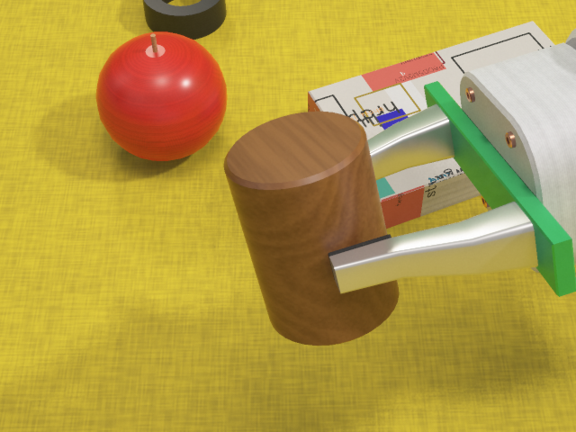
(1) In terms of distance from the camera, does pixel (173, 70) exceed the cylinder at (307, 218)?
Solution: yes
(2) How far is pixel (17, 159) from where the picture was taken? Give it in m. A rough figure will do.
Solution: The distance between the lens and pixel (17, 159) is 0.54 m.
(3) Report the depth value at pixel (221, 126). Give it in m. A rough figure will do.
Solution: In this image, the depth of pixel (221, 126) is roughly 0.56 m.
(4) Depth estimate for pixel (492, 115), please. Give it in m. A rough figure will do.
Solution: Judging by eye, pixel (492, 115) is 0.31 m from the camera.
